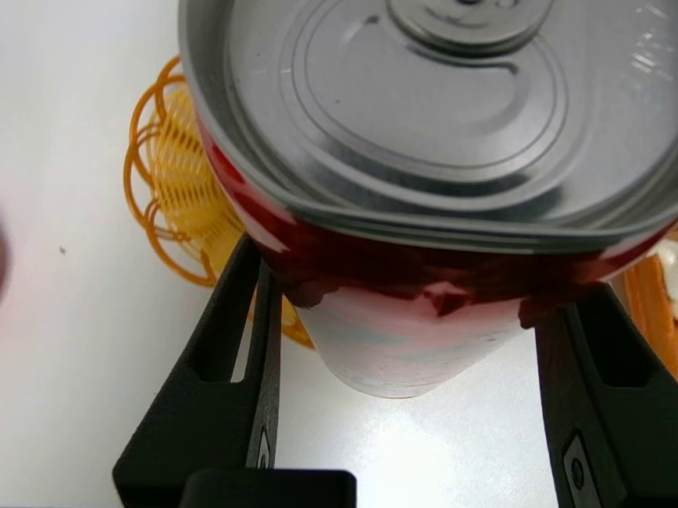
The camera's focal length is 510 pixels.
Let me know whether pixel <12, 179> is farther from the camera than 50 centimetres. No.
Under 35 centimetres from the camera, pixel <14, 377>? Yes.
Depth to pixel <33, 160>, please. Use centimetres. 27.9 centimetres.
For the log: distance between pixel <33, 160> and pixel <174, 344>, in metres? 0.126 metres.
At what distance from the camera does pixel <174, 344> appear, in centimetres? 27.3 centimetres.
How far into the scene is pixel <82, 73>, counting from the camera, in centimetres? 28.2 centimetres.
